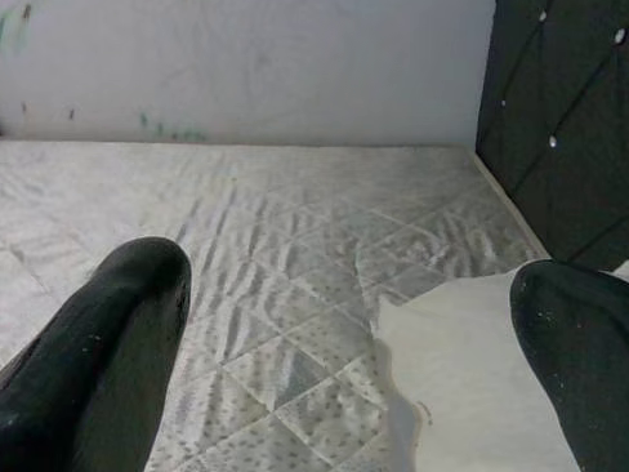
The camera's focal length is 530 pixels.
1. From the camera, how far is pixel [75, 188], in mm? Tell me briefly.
The picture puts pixel [75, 188] at a depth of 1087 mm.
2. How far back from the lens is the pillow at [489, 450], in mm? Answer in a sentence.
The distance from the camera to the pillow at [489, 450] is 370 mm.
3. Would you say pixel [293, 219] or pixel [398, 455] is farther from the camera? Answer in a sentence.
Between pixel [293, 219] and pixel [398, 455], the one lying at greater depth is pixel [293, 219].
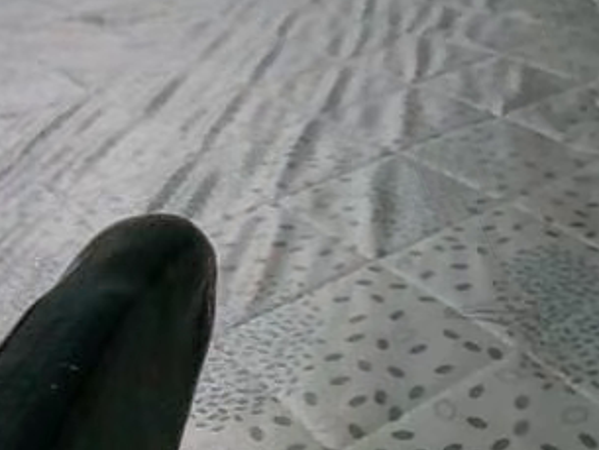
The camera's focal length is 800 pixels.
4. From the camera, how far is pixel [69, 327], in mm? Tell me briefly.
The picture puts pixel [69, 327] at a depth of 75 mm.
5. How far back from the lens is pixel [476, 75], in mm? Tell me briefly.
The distance from the camera to pixel [476, 75] is 652 mm.
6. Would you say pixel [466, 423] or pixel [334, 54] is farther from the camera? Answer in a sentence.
Between pixel [466, 423] and pixel [334, 54], the one lying at greater depth is pixel [334, 54].
